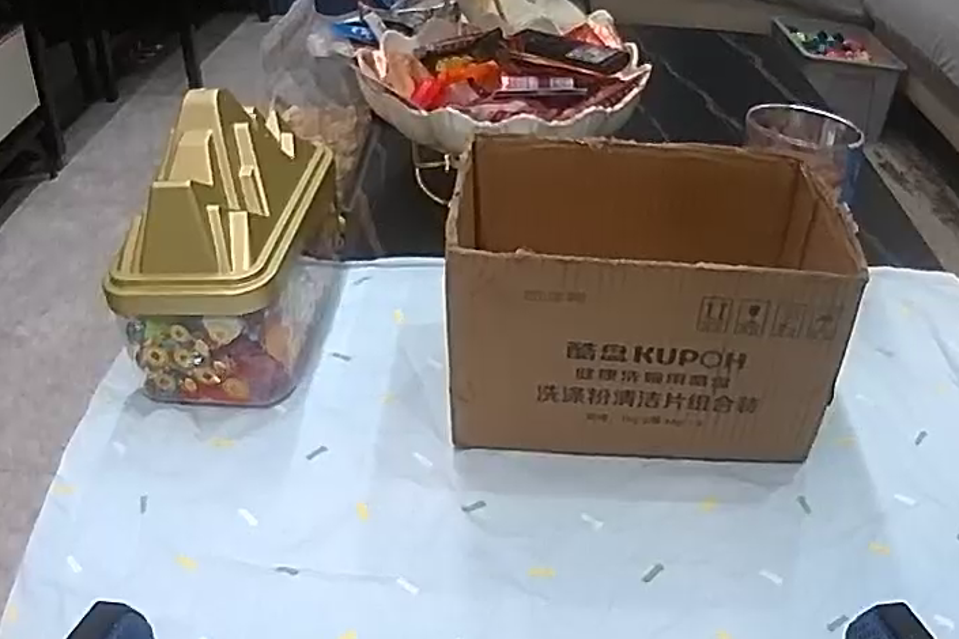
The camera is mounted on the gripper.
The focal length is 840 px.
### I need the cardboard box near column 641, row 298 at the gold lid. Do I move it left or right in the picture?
left

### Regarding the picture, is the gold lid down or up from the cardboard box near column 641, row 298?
up

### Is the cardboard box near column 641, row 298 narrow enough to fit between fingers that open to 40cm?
yes

